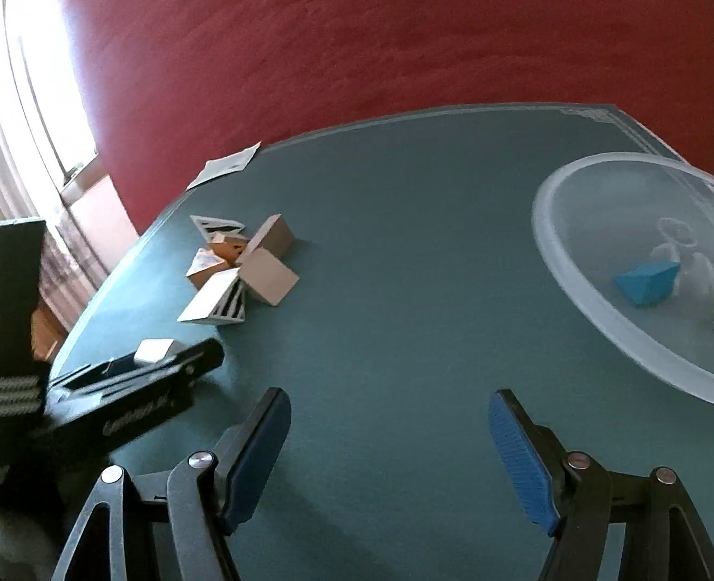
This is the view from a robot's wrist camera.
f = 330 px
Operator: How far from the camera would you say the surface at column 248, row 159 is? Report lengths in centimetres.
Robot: The surface at column 248, row 159 lies at roughly 53.9 cm from the camera.
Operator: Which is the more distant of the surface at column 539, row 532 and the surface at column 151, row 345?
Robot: Comparing how far the surface at column 539, row 532 and the surface at column 151, row 345 are from the camera, the farther is the surface at column 151, row 345.
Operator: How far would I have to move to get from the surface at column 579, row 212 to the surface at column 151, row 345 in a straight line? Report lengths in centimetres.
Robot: The actual distance between the surface at column 579, row 212 and the surface at column 151, row 345 is close to 30.7 cm.
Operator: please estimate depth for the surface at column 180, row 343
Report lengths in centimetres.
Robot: The surface at column 180, row 343 sits 19.1 cm from the camera.
